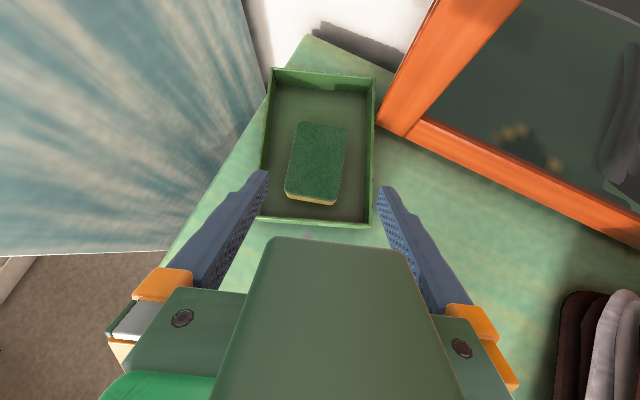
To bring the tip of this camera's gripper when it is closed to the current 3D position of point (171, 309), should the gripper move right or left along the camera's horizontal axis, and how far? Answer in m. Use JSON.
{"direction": "left", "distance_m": 0.039}

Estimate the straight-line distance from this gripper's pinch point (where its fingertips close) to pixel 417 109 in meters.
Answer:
0.158

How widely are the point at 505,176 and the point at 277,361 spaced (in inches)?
13.63

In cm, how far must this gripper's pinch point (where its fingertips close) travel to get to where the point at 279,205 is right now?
13.7

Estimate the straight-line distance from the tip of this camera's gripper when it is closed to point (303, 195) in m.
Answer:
0.099

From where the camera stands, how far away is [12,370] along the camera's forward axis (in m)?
0.869

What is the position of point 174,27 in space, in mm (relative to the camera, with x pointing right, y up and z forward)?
(-180, 213, 281)

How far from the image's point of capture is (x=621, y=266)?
30.4cm

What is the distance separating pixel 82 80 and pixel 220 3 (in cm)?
21.6

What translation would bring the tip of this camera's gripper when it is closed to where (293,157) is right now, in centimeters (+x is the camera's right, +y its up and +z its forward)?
(-3.5, 4.2, 10.4)

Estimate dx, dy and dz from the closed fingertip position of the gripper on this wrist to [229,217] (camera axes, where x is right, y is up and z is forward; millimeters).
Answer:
(-45, -17, -62)

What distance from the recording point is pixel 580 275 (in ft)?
0.981

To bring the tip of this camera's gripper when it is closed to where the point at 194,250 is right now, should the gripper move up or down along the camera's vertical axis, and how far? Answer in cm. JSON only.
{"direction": "down", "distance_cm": 2.8}

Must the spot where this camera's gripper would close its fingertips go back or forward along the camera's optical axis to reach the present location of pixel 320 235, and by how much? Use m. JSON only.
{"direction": "forward", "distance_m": 0.123}

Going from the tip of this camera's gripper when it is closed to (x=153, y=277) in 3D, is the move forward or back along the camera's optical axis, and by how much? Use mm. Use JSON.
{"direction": "back", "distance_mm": 98}

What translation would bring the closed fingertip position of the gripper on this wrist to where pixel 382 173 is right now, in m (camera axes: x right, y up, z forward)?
(0.083, 0.028, 0.144)

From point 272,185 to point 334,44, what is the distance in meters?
0.259

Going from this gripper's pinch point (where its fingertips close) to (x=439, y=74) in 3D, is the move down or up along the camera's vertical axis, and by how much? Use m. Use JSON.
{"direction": "up", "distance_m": 0.102}

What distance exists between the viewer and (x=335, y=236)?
293 millimetres

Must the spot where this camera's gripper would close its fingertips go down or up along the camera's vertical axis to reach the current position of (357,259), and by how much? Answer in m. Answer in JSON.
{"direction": "down", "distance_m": 0.021}
